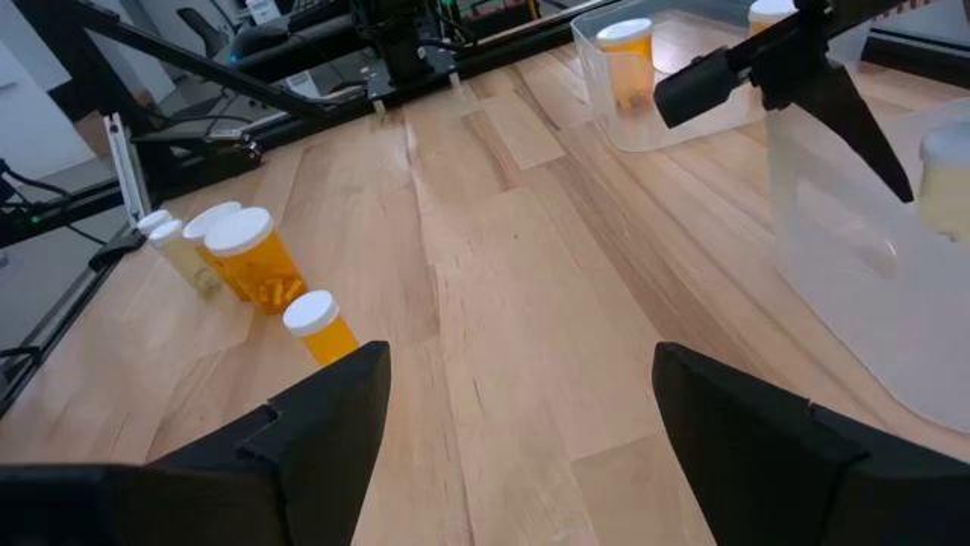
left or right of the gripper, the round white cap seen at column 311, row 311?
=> left
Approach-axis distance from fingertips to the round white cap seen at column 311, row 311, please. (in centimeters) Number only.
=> 12.3
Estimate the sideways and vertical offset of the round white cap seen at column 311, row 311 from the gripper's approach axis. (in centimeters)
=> left 9.5 and down 4.5
